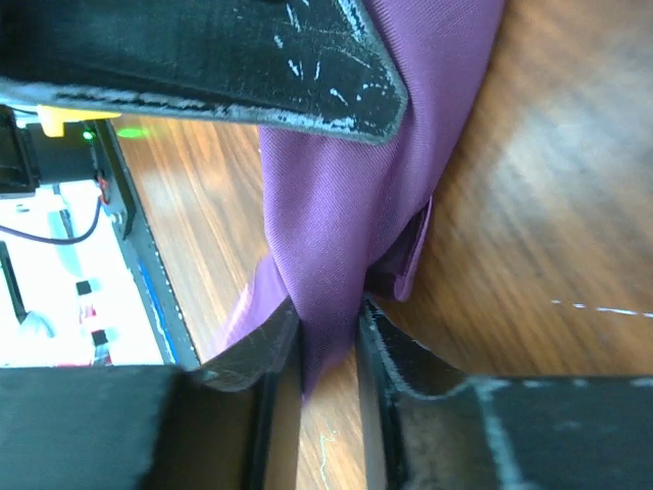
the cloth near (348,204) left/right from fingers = right by 5 mm
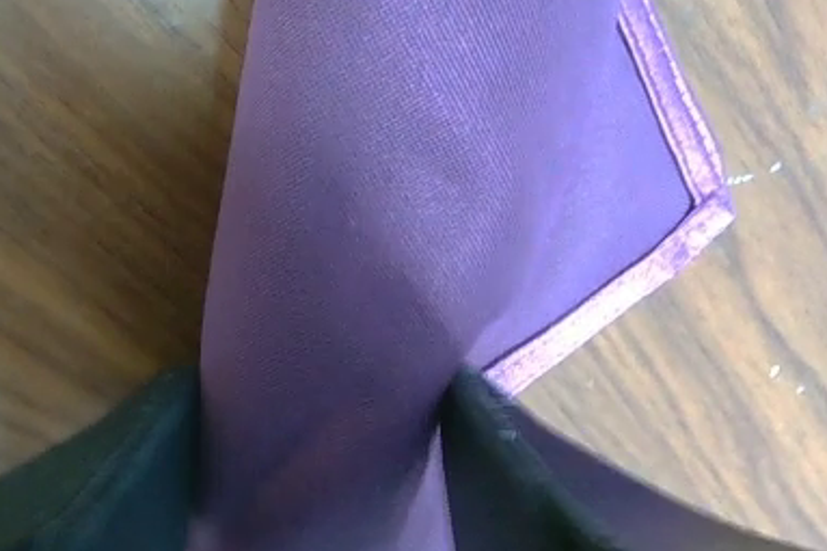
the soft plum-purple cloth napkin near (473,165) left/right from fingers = right by 23 mm
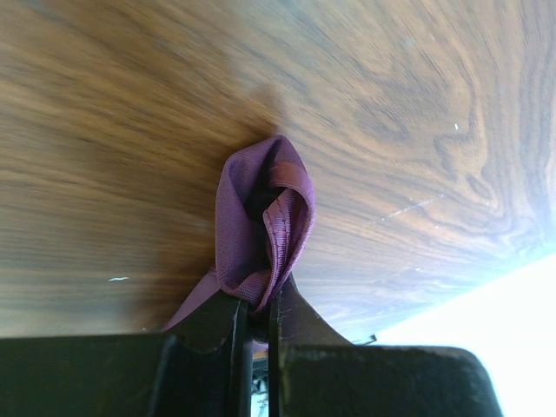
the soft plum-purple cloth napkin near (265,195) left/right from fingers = right by 2 mm
